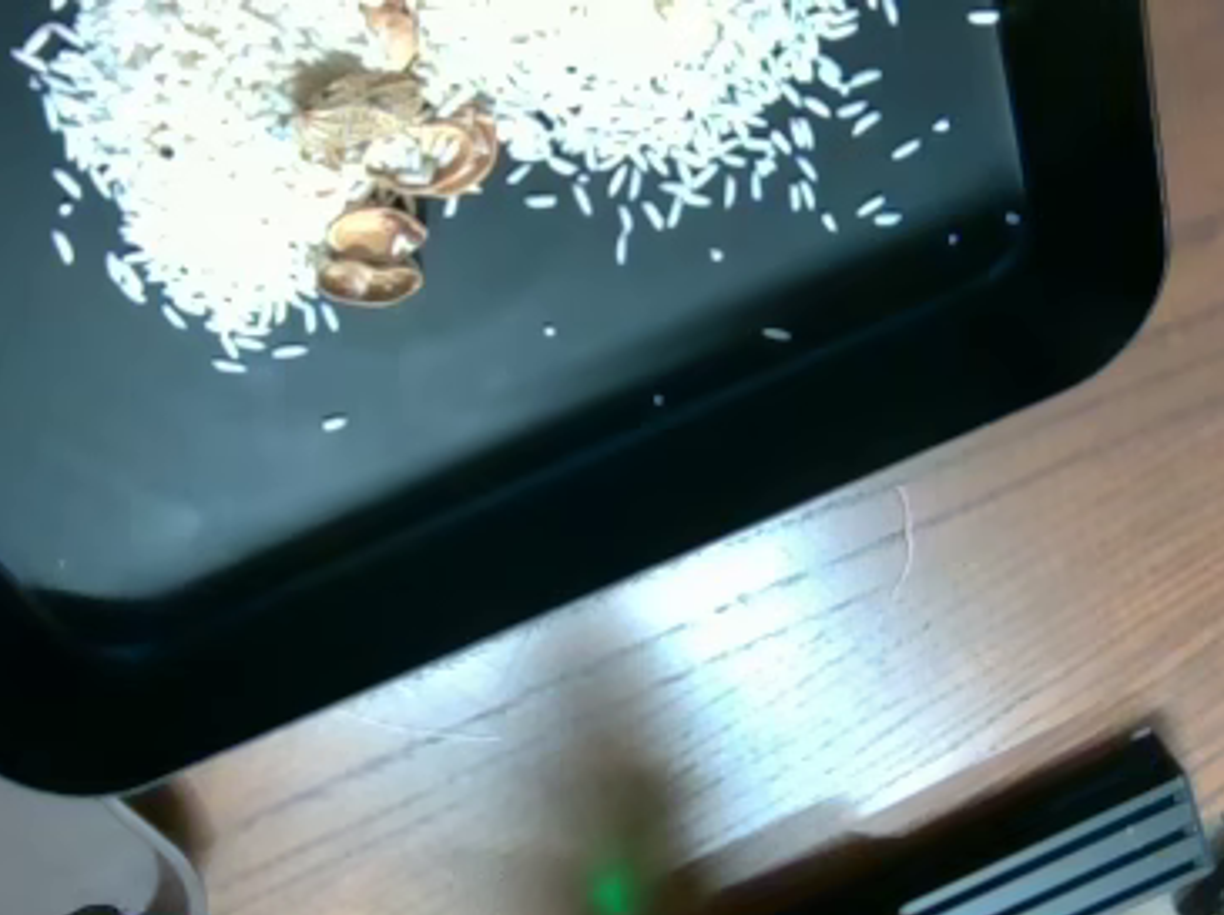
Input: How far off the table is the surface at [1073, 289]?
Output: It's 21 mm up.
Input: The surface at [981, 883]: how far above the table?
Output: It's 21 mm up.
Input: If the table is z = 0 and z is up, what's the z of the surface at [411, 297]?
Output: Its height is 0 mm.
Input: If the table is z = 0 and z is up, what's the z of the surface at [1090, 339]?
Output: Its height is 35 mm.
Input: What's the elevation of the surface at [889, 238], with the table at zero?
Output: Its height is 0 mm.
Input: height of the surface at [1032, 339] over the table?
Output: It's 24 mm up.
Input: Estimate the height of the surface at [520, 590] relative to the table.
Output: It's 34 mm up.
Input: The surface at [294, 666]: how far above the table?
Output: Its height is 26 mm.
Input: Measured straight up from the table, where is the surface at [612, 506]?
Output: It's 20 mm up.
